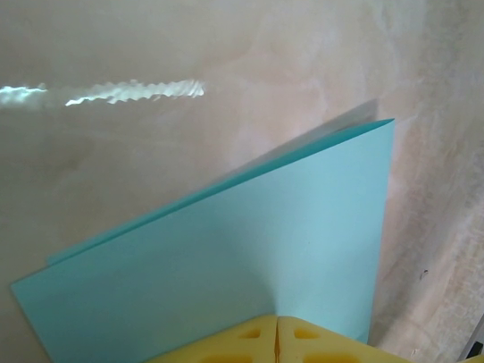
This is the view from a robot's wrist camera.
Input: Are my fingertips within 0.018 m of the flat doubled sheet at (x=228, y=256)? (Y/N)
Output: N
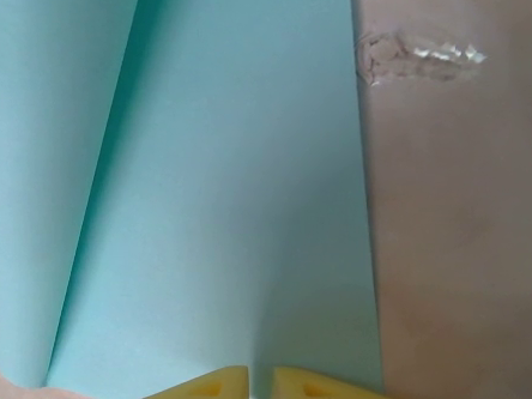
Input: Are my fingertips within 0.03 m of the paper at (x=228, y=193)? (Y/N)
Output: N
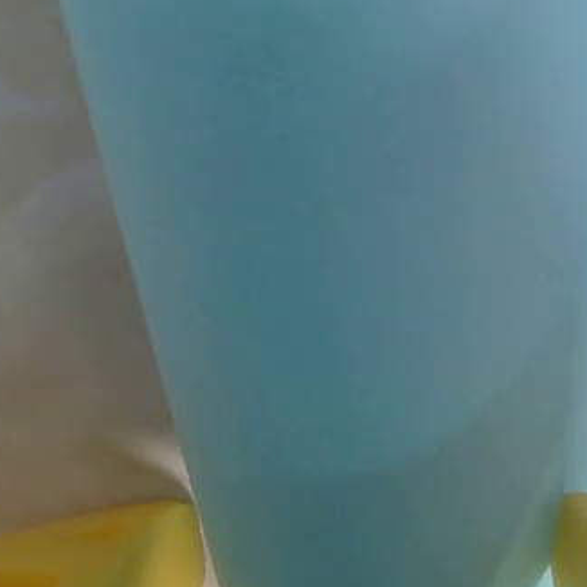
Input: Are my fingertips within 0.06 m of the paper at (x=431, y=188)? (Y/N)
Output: Y
